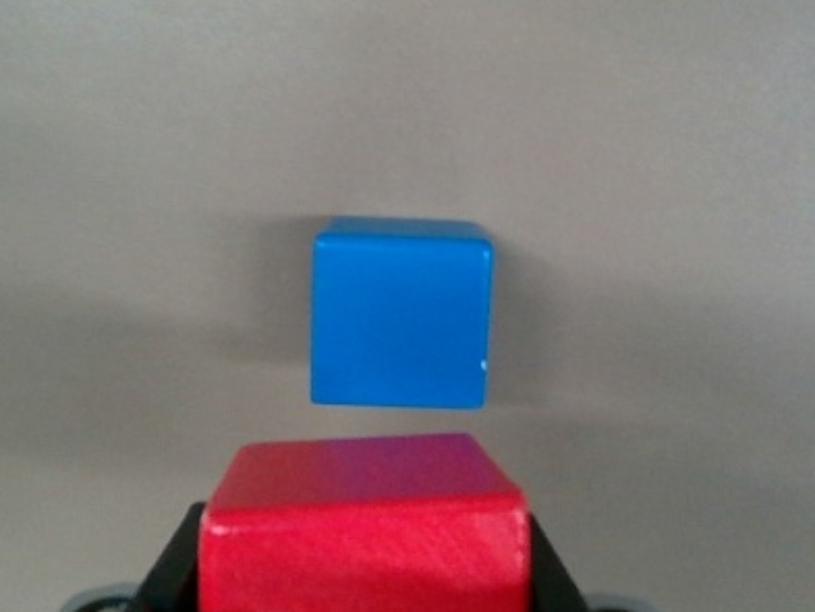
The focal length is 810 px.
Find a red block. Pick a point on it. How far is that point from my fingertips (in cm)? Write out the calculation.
Where the fingertips would meet: pixel (373, 550), depth ≈ 16.4 cm
Red block: pixel (368, 561), depth ≈ 12.5 cm
Forward = object depth − fingertip depth = 12.5 − 16.4 = -3.9 cm
Right of the fingertips ≈ 0.2 cm
Down from the fingertips ≈ -1.2 cm
Straight-line distance = √(forward² + right² + down²) = √((-3.9)² + 0.2² + (-1.2)²) = 4.1 cm
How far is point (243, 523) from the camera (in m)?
0.125
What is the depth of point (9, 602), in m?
0.289
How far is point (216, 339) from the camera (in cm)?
27.5
